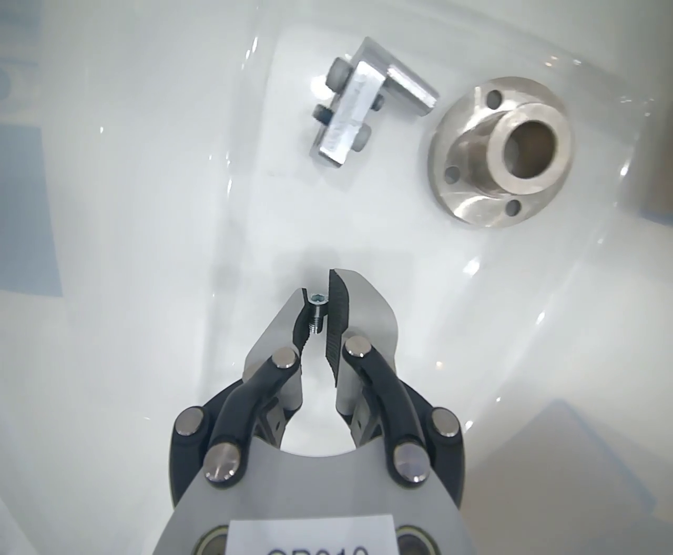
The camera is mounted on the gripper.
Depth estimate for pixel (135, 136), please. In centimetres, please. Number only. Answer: 11.7
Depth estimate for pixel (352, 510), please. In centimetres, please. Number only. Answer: 5.1
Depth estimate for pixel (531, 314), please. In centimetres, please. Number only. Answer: 12.9
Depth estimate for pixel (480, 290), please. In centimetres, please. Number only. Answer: 12.9
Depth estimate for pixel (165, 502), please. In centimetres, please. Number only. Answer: 22.2
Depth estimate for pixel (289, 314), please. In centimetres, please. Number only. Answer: 10.7
